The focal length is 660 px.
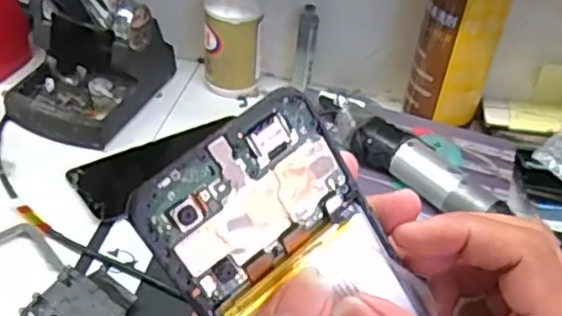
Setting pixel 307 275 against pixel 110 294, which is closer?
pixel 307 275

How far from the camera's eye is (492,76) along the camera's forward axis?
59.8 centimetres

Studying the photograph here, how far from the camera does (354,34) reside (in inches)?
24.43

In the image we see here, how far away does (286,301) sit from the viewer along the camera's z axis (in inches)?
8.64

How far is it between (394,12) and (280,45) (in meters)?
0.112

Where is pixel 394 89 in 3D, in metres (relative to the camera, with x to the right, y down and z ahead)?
(0.110, -0.065, 0.641)

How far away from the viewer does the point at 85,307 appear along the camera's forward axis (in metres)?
0.429

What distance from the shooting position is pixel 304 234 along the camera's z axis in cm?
23.4

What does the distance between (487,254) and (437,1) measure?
33.6cm

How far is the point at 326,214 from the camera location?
9.24 inches

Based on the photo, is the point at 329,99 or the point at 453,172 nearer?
the point at 453,172

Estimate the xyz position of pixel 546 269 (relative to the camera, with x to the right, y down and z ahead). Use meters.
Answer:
(0.093, 0.039, 0.229)

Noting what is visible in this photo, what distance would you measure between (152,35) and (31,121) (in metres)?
0.127

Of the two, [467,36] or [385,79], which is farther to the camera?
[385,79]

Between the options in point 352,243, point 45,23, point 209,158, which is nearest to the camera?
point 209,158

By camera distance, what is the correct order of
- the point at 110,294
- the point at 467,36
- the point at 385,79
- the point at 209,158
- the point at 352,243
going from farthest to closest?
the point at 385,79
the point at 467,36
the point at 110,294
the point at 352,243
the point at 209,158

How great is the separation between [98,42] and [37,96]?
0.071m

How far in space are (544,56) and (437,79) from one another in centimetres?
10.6

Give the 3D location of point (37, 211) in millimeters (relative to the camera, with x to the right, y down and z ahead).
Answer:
(-183, 40, 499)

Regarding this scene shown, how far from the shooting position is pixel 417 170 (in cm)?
48.1

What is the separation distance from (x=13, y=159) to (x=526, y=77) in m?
0.447

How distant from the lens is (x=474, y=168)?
0.528m

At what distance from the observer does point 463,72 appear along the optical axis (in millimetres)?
549
